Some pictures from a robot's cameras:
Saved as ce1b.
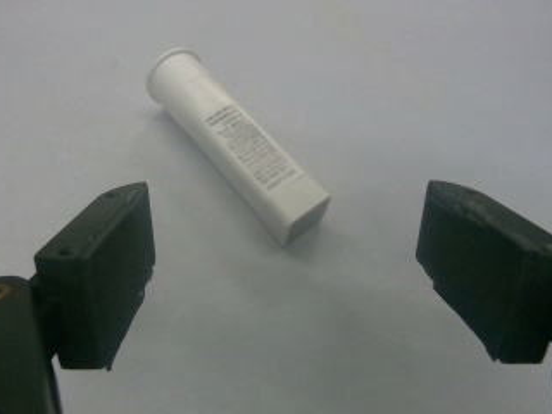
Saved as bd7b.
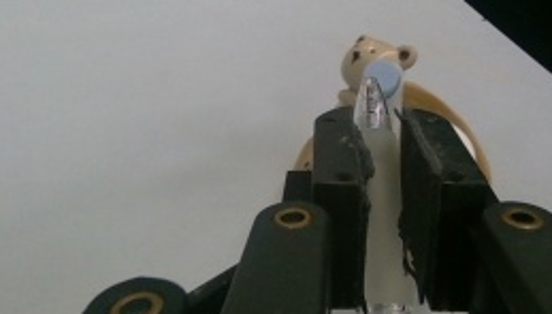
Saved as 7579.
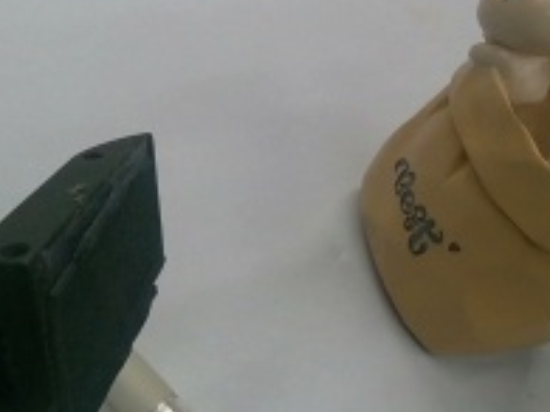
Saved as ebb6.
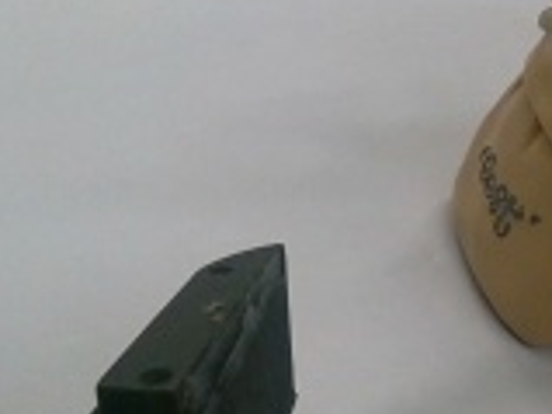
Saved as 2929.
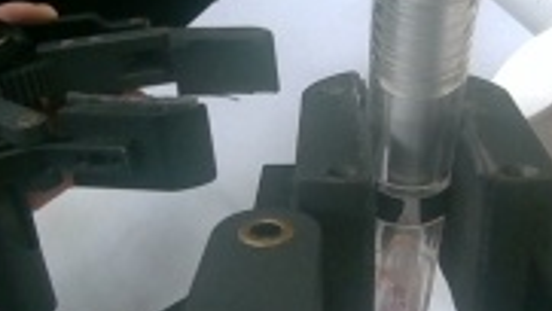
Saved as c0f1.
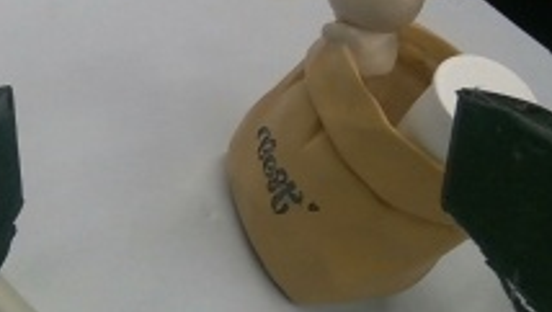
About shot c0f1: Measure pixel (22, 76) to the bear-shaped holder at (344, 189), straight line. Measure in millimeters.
About 129 mm apart.
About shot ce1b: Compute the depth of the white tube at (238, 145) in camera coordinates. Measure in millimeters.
Around 131 mm.
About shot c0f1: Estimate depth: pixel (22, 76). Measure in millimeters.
Close to 204 mm.
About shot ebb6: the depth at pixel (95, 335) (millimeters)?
Looks like 194 mm.
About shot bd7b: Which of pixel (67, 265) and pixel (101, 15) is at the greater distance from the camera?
Pixel (101, 15), I'd say.
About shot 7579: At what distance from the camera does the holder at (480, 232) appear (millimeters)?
The depth is 159 mm.
